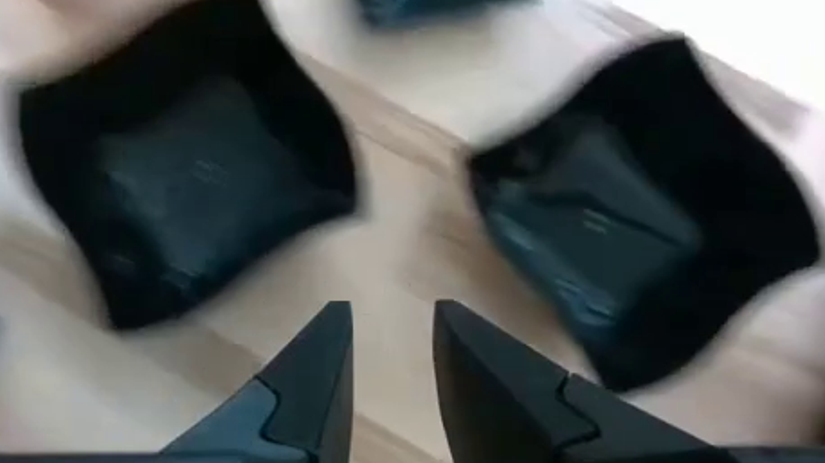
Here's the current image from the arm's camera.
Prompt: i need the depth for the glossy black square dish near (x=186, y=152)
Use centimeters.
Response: Looks like 20.4 cm.

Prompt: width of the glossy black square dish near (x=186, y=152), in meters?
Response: 0.095 m

